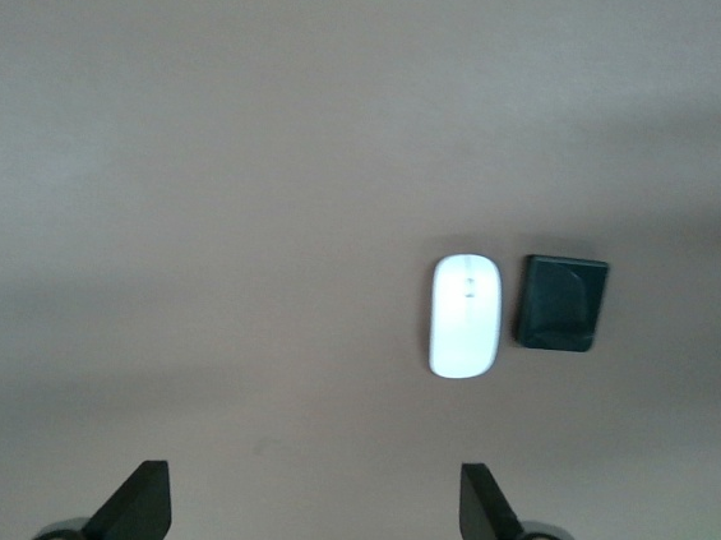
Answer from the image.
quick check: the white mouse left or right of the tool tip

Right.

How much further along its pointing direction must the tool tip go to reach the level of the white mouse (millimeters)?

261 mm.

